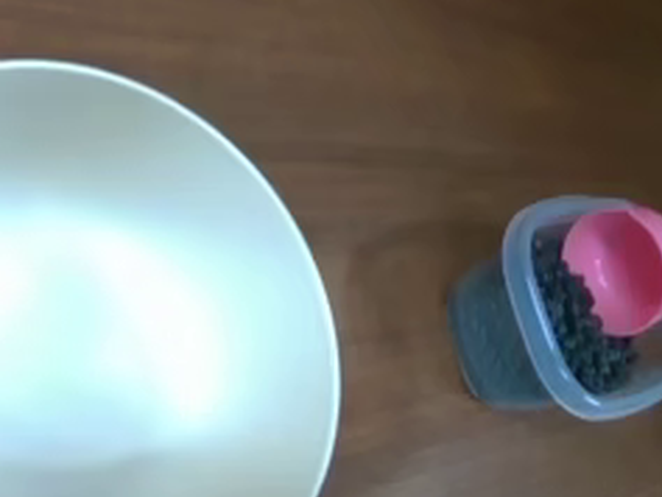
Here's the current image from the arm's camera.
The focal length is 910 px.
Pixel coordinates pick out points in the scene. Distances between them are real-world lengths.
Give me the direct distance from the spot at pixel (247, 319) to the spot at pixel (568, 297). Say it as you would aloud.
Twenty-three centimetres
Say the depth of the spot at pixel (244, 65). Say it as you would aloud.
Forty-eight centimetres
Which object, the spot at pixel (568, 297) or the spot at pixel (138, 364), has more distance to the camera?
The spot at pixel (568, 297)
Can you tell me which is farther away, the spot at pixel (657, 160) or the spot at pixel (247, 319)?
The spot at pixel (657, 160)
